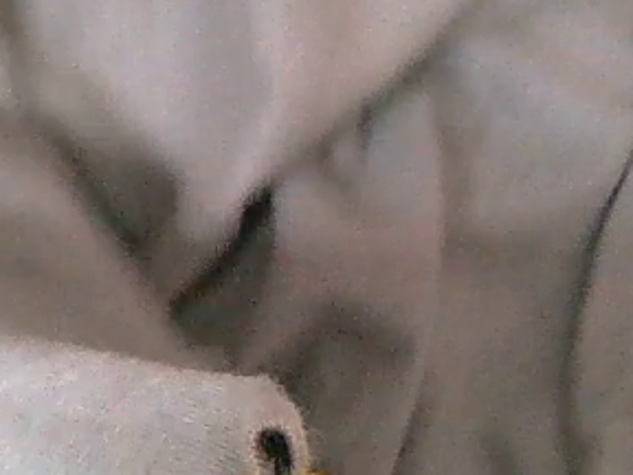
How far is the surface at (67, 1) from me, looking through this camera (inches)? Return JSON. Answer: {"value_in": 8.0}
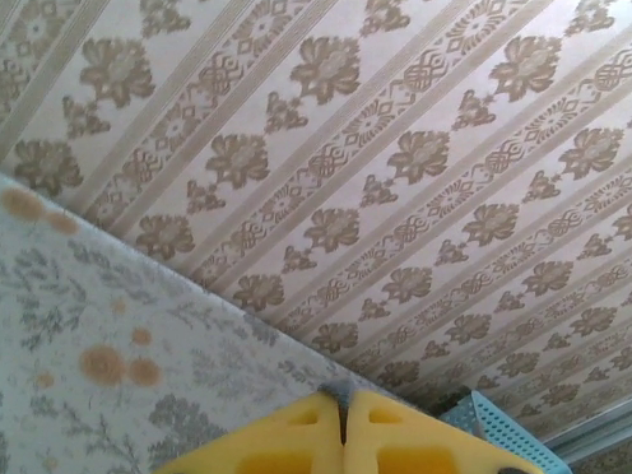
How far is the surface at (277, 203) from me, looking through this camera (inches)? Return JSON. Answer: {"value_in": 22.2}
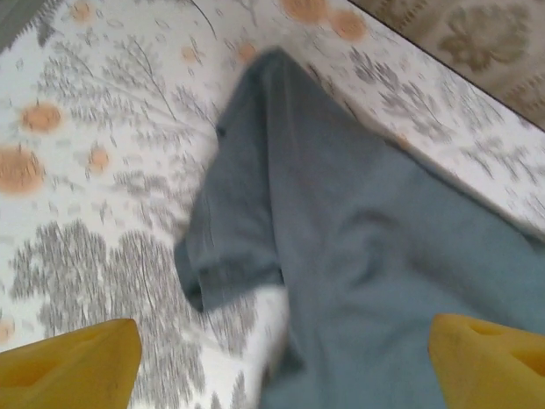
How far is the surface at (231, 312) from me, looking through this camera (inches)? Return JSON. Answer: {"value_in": 9.1}
